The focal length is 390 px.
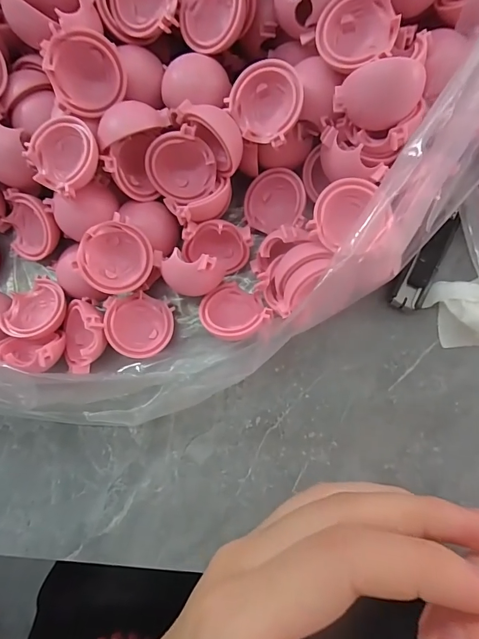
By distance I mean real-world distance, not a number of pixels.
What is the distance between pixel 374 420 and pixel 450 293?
6.7 centimetres

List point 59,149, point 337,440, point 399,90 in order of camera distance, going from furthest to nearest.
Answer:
point 337,440 → point 59,149 → point 399,90

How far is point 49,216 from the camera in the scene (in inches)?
6.80

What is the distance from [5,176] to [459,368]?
0.225 metres

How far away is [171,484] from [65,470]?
0.164ft

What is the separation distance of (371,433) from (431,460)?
0.030 m

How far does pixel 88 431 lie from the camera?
185 mm

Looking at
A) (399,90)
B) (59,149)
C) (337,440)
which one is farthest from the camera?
(337,440)

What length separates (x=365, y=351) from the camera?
0.187 meters

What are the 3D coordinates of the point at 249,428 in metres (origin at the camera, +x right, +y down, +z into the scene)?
(0.005, 0.051, 0.184)

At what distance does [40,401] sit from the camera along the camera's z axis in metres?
0.161

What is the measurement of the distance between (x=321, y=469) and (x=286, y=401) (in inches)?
1.37

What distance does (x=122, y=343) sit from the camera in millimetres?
173

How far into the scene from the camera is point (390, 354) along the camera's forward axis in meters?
0.187

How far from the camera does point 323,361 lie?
0.187 metres

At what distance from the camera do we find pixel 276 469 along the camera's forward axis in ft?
0.596

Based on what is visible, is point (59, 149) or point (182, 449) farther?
point (182, 449)

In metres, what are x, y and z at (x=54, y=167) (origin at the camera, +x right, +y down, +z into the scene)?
(-0.077, -0.064, 0.164)

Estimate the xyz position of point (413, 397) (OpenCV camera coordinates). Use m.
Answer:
(0.081, 0.037, 0.184)

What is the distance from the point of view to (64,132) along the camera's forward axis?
158mm

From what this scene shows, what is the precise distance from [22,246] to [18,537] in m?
0.137

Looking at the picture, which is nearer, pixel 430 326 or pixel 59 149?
pixel 59 149

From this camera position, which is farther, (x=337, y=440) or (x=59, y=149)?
(x=337, y=440)
